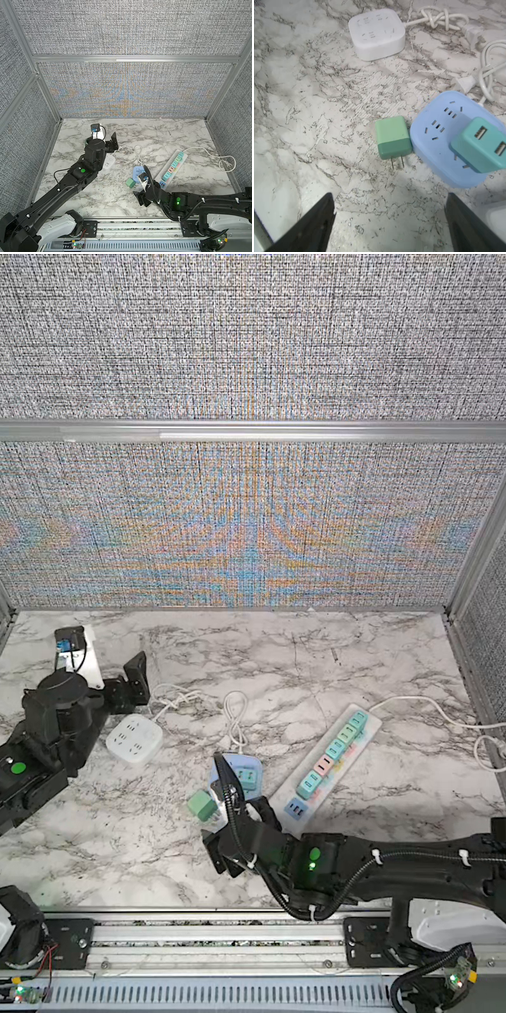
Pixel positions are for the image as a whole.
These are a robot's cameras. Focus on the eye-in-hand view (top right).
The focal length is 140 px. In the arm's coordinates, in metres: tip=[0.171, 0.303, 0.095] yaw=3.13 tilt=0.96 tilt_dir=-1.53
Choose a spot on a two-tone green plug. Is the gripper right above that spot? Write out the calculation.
Two-tone green plug: at (393, 137)
Going straight down, the gripper lands at: (397, 203)
Gap right in the picture: about -0.004 m
Gap up in the picture: about 0.069 m
Picture right, in the arm's axes = (cos(yaw), sin(yaw)) = (cos(3.13), sin(3.13)) = (-1.000, 0.012)
Picture up, in the arm's axes = (-sin(yaw), cos(yaw)) = (-0.012, -1.000)
Move = gap right * picture right + gap up * picture up = -0.004 * (-1.000, 0.012) + 0.069 * (-0.012, -1.000) = (0.003, -0.069) m
New position = tip + move = (0.171, 0.303) + (0.003, -0.069) = (0.174, 0.234) m
Distance to move = sqrt(0.003^2 + (-0.069)^2) = 0.069 m
Lined up (within 0.02 m)? 0.069 >= 0.02, so no
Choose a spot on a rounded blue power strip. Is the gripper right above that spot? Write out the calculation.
Rounded blue power strip: at (424, 143)
Going straight down, the gripper lands at: (397, 203)
Gap right in the picture: about 0.033 m
Gap up in the picture: about 0.059 m
Picture right, in the arm's axes = (cos(yaw), sin(yaw)) = (cos(3.13), sin(3.13)) = (-1.000, 0.012)
Picture up, in the arm's axes = (-sin(yaw), cos(yaw)) = (-0.012, -1.000)
Move = gap right * picture right + gap up * picture up = 0.033 * (-1.000, 0.012) + 0.059 * (-0.012, -1.000) = (-0.034, -0.059) m
New position = tip + move = (0.171, 0.303) + (-0.034, -0.059) = (0.137, 0.244) m
Distance to move = sqrt((-0.034)^2 + (-0.059)^2) = 0.068 m
Lined up (within 0.02 m)? 0.068 >= 0.02, so no
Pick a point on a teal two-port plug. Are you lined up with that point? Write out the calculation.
Teal two-port plug: at (484, 143)
Going straight down, the gripper lands at: (397, 203)
Gap right in the picture: about 0.076 m
Gap up in the picture: about 0.042 m
Picture right, in the arm's axes = (cos(yaw), sin(yaw)) = (cos(3.13), sin(3.13)) = (-1.000, 0.012)
Picture up, in the arm's axes = (-sin(yaw), cos(yaw)) = (-0.012, -1.000)
Move = gap right * picture right + gap up * picture up = 0.076 * (-1.000, 0.012) + 0.042 * (-0.012, -1.000) = (-0.077, -0.041) m
New position = tip + move = (0.171, 0.303) + (-0.077, -0.041) = (0.094, 0.262) m
Distance to move = sqrt((-0.077)^2 + (-0.041)^2) = 0.087 m
Lined up (within 0.02 m)? 0.087 >= 0.02, so no
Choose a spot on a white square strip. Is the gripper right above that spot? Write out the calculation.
White square strip: at (376, 34)
Going straight down, the gripper lands at: (397, 203)
Gap right in the picture: about -0.036 m
Gap up in the picture: about 0.255 m
Picture right, in the arm's axes = (cos(yaw), sin(yaw)) = (cos(3.13), sin(3.13)) = (-1.000, 0.012)
Picture up, in the arm's axes = (-sin(yaw), cos(yaw)) = (-0.012, -1.000)
Move = gap right * picture right + gap up * picture up = -0.036 * (-1.000, 0.012) + 0.255 * (-0.012, -1.000) = (0.033, -0.255) m
New position = tip + move = (0.171, 0.303) + (0.033, -0.255) = (0.204, 0.048) m
Distance to move = sqrt(0.033^2 + (-0.255)^2) = 0.257 m
Lined up (within 0.02 m)? 0.257 >= 0.02, so no
